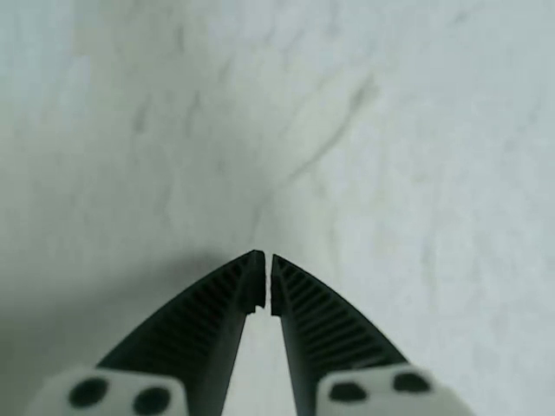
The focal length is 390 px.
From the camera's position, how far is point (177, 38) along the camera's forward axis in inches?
5.54

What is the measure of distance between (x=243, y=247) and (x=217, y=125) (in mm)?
45

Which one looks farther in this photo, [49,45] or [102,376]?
[49,45]

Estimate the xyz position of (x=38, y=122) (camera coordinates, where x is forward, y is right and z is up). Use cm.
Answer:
(13.5, -8.5, 3.0)

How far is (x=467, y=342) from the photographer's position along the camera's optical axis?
0.466 feet

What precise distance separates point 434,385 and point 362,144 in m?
0.09

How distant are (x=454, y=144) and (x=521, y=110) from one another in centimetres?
3.0

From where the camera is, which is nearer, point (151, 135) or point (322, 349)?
point (322, 349)

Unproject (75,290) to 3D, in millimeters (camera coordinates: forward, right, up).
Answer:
(133, -71, -28)

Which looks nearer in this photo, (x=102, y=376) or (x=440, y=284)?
(x=102, y=376)

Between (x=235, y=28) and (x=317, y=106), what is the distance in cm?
4.1

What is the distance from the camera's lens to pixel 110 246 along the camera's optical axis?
0.14 meters

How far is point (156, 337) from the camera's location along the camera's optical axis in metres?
0.09

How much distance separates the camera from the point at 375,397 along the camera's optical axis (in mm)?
71

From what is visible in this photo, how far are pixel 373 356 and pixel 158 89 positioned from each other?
112 millimetres

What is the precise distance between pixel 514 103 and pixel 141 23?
141 millimetres

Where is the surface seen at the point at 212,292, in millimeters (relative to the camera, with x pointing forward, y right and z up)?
(108, -20, -23)

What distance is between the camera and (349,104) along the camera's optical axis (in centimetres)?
14.4

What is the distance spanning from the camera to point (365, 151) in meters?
0.14

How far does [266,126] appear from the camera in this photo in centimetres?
14.1

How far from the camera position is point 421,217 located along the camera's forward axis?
0.471 ft
